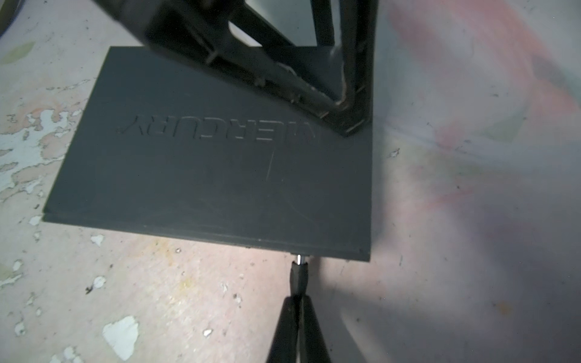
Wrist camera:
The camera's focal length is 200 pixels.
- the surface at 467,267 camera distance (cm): 10
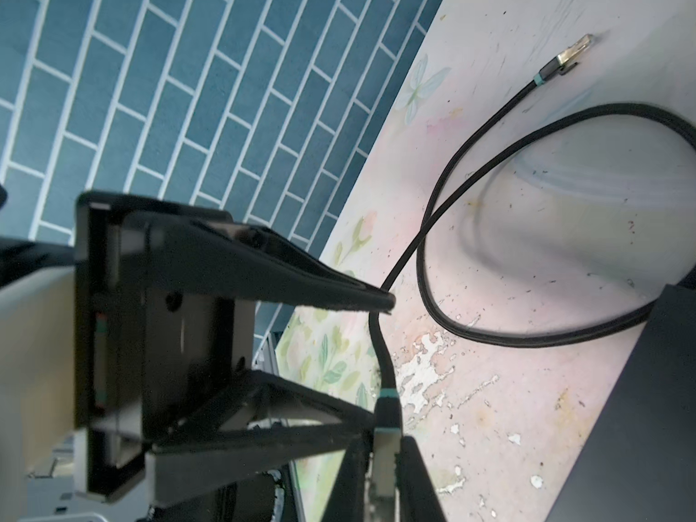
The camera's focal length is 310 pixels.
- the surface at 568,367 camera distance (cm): 17
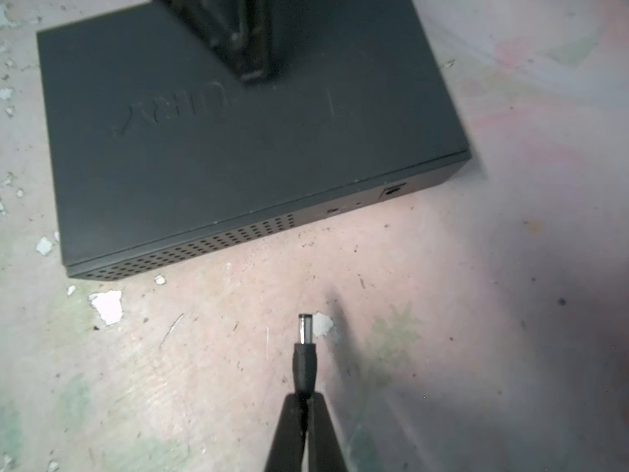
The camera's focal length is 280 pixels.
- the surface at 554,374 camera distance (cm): 12
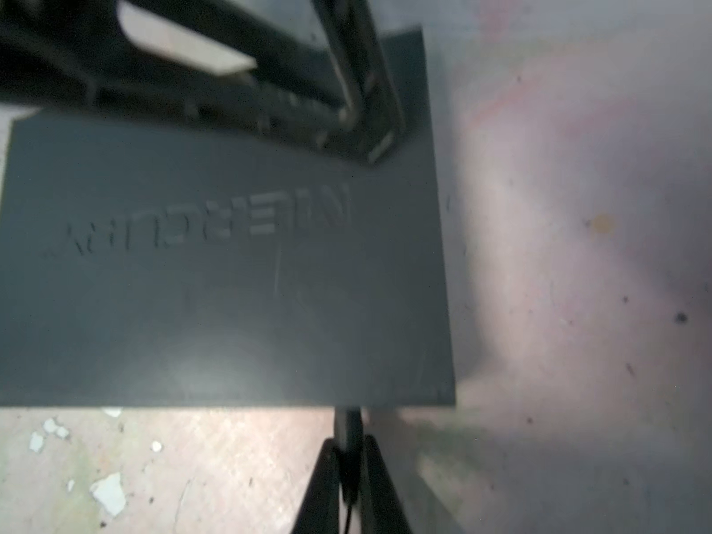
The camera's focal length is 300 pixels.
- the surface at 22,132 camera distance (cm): 12
